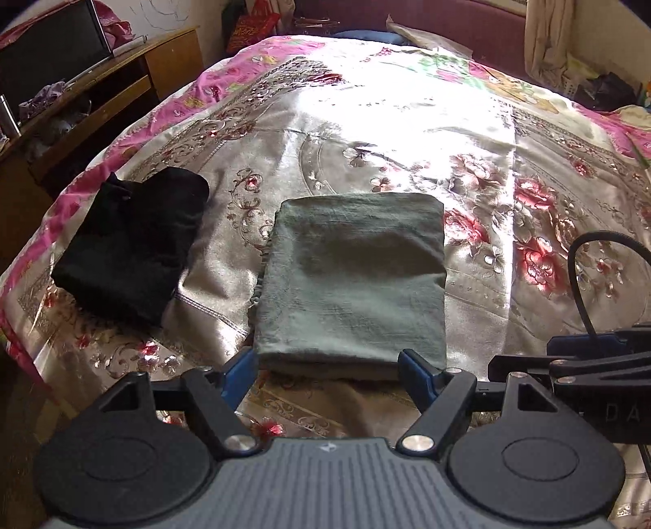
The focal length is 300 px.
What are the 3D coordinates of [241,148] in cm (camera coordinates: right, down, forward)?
(-15.3, -23.6, 48.6)

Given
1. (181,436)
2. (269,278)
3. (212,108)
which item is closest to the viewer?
(181,436)

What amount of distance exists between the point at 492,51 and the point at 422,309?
6.884 ft

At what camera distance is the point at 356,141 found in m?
0.475

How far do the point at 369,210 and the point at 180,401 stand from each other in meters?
0.302

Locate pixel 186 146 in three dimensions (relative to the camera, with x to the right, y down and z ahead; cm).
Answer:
(-29.0, -27.8, 53.1)

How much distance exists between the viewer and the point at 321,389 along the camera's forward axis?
10.56 inches

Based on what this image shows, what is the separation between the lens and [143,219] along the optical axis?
370 millimetres

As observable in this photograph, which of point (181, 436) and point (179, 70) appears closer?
point (181, 436)

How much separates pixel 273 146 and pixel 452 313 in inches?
15.10

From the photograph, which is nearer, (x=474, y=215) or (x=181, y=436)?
(x=181, y=436)

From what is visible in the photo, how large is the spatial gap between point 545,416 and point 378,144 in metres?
0.500

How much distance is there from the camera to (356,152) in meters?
0.461

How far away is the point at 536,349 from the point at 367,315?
0.683 feet

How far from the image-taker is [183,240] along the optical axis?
0.366m

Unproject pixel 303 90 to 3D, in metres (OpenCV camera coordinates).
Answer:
(-0.056, -0.441, 0.595)

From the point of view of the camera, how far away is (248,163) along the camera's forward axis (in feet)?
1.495

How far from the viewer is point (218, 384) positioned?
97 millimetres

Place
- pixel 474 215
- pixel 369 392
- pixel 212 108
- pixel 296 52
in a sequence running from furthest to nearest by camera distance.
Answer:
pixel 296 52 → pixel 212 108 → pixel 474 215 → pixel 369 392

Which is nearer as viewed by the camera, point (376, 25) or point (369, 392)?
point (369, 392)

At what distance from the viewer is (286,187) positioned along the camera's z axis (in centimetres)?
42.6

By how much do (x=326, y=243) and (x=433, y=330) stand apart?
14.5 centimetres

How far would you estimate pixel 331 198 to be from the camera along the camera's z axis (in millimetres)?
352
